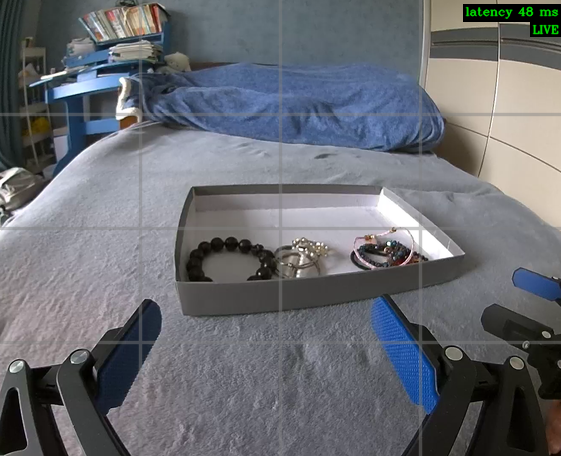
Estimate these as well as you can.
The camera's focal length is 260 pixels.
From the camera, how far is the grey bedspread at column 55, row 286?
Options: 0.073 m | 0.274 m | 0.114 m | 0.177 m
0.177 m
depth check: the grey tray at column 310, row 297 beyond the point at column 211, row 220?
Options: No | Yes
No
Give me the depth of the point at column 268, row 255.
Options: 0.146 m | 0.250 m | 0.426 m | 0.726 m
0.250 m
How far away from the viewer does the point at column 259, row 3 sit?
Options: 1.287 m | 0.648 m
1.287 m
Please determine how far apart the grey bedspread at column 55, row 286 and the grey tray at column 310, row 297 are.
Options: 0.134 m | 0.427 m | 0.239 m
0.239 m
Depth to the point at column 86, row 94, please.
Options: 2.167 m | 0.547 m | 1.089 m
1.089 m
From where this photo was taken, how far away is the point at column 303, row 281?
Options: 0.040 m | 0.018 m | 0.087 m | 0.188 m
0.188 m
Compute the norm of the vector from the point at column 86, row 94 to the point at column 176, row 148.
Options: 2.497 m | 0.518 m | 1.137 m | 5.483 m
1.137 m
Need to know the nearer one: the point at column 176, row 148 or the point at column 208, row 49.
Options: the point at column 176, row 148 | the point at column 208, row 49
the point at column 176, row 148
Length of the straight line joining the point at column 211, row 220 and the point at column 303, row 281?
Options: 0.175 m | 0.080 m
0.175 m
